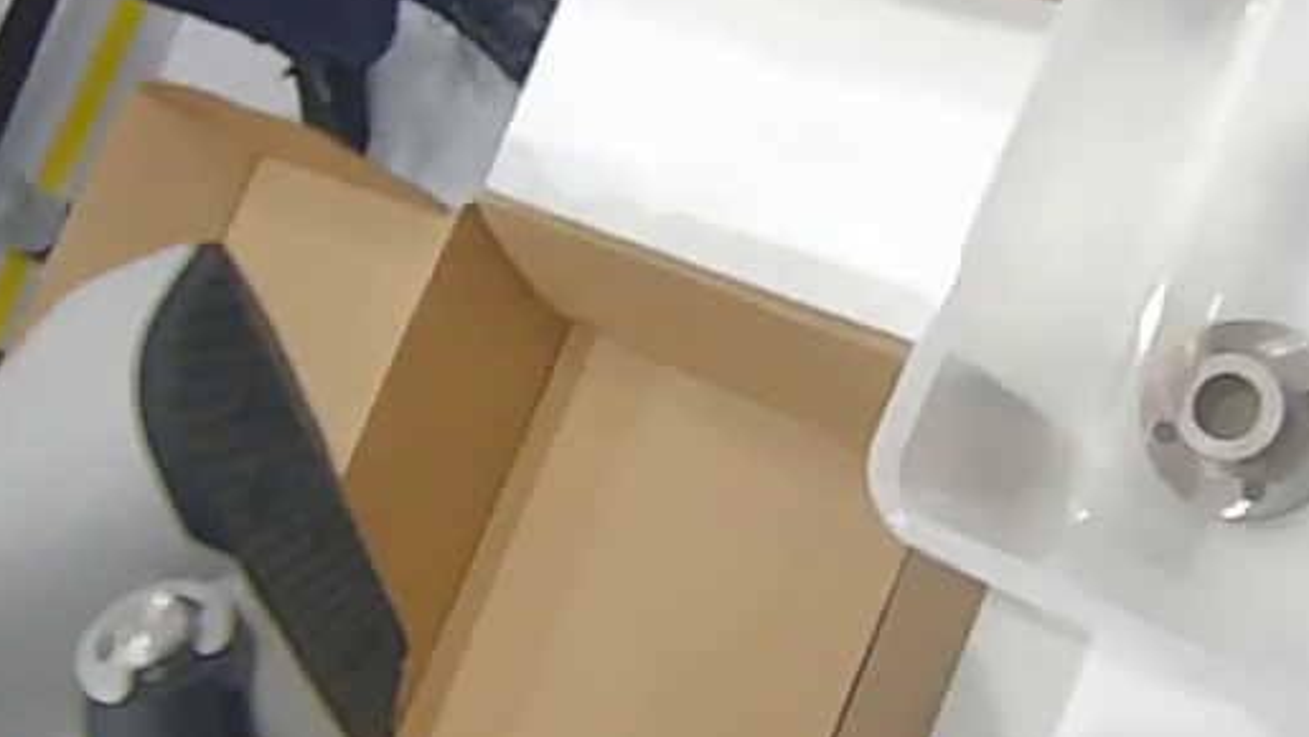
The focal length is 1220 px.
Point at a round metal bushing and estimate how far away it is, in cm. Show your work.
Position in the image: (1256, 428)
Edge pixels: (1203, 333), (1291, 510)
Size in pixels = √((1291 − 1203)² + (510 − 333)²) = 198 px
Real size ≈ 5.3 cm
Depth = focal length × real size ÷ size in pixels = 1220 × 5.3 ÷ 198 = 32.7 cm
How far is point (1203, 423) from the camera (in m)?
0.336
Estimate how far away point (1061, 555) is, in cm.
34.8
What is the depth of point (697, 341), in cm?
40.4
